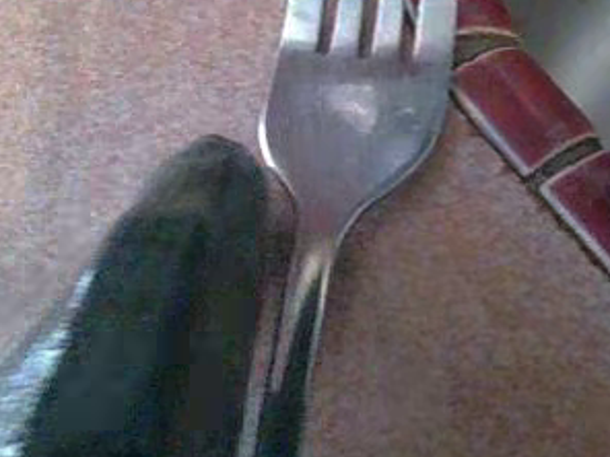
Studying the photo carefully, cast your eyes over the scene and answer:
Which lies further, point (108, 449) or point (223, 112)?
point (223, 112)

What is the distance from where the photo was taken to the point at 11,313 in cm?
10.6

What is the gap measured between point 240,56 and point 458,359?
47mm

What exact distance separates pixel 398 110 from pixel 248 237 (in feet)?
0.081

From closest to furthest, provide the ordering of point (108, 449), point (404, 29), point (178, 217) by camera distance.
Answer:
point (108, 449) < point (178, 217) < point (404, 29)

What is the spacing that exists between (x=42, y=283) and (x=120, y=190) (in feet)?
0.047

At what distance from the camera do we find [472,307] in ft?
0.314

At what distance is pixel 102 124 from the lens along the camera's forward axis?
0.110 meters

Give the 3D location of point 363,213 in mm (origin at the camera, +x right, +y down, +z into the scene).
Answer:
(7, -2, 100)

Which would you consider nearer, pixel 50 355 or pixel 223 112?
pixel 50 355

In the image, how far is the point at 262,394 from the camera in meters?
0.097

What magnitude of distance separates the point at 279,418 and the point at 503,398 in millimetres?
25

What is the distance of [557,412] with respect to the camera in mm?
91

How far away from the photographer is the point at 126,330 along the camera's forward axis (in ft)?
0.222

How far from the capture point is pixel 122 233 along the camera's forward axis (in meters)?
0.080

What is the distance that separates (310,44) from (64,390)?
0.058 metres

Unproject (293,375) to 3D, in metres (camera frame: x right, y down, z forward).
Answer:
(-0.001, 0.016, 0.095)

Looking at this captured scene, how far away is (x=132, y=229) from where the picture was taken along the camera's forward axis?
0.261 feet

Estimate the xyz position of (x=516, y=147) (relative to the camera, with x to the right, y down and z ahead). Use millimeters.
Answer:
(26, -10, 100)

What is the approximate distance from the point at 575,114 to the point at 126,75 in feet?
0.194

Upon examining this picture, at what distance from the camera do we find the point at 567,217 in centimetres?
9.6

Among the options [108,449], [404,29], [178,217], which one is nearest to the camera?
[108,449]

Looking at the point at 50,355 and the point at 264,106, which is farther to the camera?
the point at 264,106
